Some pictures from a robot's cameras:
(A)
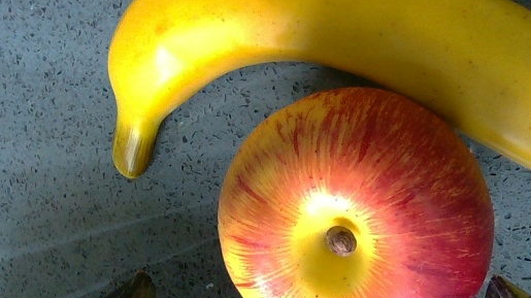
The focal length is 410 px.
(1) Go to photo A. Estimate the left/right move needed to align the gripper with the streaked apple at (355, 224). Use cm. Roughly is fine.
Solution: Right: 1 cm
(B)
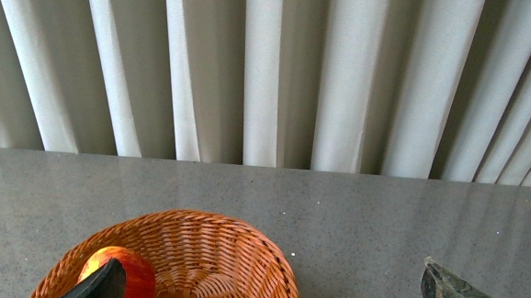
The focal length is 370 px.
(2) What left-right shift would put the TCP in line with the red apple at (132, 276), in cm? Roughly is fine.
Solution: Left: 10 cm
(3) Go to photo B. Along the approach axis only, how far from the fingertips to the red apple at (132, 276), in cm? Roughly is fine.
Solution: 17 cm
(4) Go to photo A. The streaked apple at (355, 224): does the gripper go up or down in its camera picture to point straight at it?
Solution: Up
